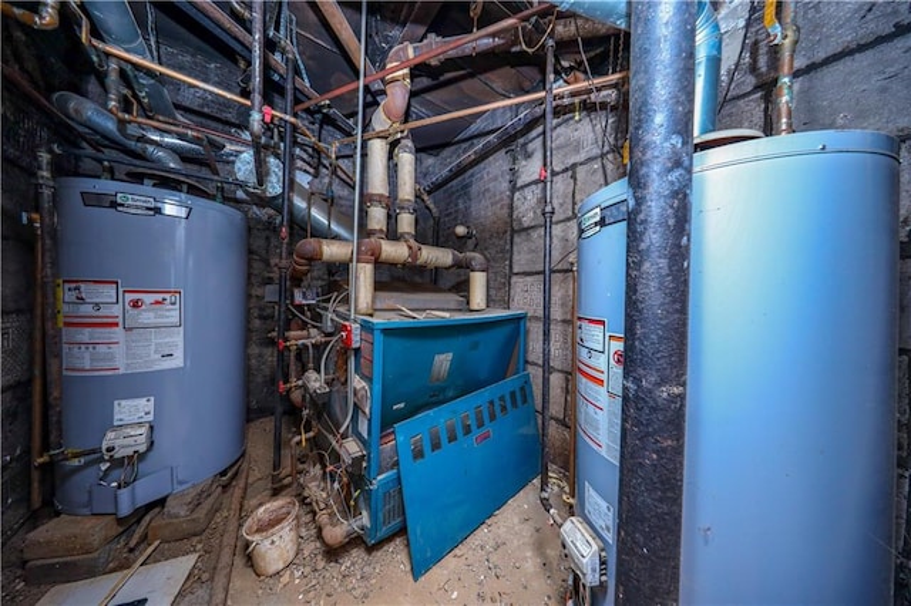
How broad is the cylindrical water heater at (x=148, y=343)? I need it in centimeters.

about 75.5 centimeters

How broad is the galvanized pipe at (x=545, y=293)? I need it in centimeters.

about 4.2 centimeters

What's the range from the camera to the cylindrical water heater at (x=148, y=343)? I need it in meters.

about 1.422 meters

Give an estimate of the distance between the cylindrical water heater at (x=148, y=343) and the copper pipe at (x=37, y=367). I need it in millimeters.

about 375 millimeters

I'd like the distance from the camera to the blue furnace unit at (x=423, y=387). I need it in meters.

about 1.524 meters

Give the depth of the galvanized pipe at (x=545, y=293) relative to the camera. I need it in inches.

about 66.0 inches

